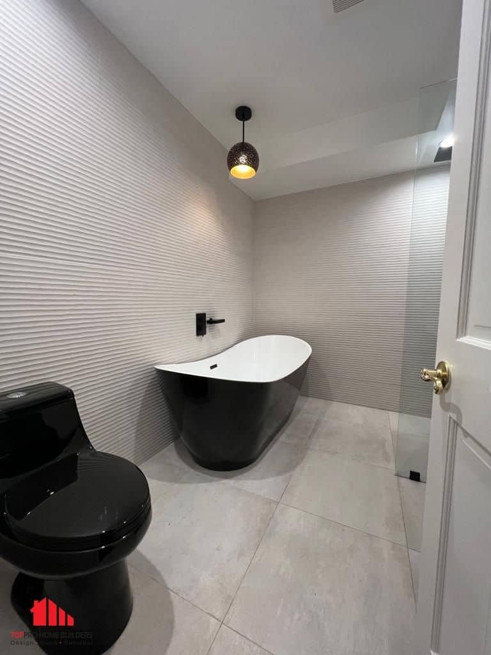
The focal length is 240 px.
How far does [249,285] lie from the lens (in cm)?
312

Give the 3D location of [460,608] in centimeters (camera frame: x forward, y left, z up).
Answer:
(54, -48, -62)

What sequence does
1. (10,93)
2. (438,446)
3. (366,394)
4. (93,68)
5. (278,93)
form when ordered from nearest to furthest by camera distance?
(438,446) → (10,93) → (93,68) → (278,93) → (366,394)

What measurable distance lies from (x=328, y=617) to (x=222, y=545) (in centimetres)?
48

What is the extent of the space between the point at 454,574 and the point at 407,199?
282 centimetres

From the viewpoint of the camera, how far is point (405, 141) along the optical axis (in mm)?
1950

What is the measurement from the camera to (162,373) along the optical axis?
1557 millimetres

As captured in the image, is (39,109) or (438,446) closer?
(438,446)

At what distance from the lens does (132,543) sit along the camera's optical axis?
0.73 m

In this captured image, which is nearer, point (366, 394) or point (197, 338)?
point (197, 338)

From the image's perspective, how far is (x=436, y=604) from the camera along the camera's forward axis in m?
0.62

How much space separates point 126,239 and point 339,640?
2.03 m

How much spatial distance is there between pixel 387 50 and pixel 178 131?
4.67 ft

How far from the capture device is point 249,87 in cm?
171

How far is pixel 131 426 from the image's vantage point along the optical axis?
62.9 inches

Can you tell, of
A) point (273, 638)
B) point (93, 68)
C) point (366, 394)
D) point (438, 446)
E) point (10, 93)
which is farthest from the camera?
point (366, 394)

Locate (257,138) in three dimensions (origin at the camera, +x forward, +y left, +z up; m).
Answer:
(2.22, -0.11, 1.74)

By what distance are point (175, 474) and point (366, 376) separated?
2.12 meters

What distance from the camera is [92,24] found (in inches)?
50.2

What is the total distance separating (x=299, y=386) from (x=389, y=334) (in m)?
1.20

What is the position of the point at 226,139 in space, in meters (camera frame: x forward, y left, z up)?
(2.26, 0.18, 1.75)

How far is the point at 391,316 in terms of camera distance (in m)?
2.50

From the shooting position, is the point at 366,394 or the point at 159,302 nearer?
the point at 159,302
